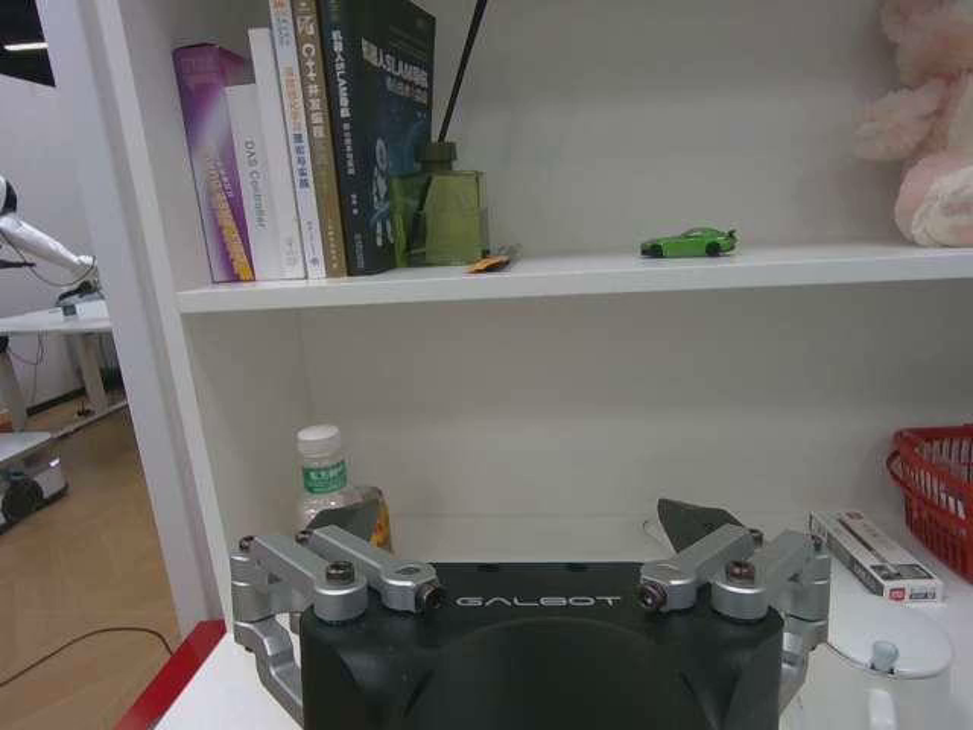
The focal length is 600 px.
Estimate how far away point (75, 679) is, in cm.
160.3
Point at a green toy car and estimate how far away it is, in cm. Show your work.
Position in the image: (687, 242)
Endpoints: (645, 242), (736, 242)
Apparent size = 736 - 645 = 91 px
Real size ≈ 7.7 cm
Depth = focal length × real size / apparent size = 600 × 7.7 / 91 = 50.8 cm
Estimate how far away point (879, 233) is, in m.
0.660
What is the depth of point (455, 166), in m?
0.687
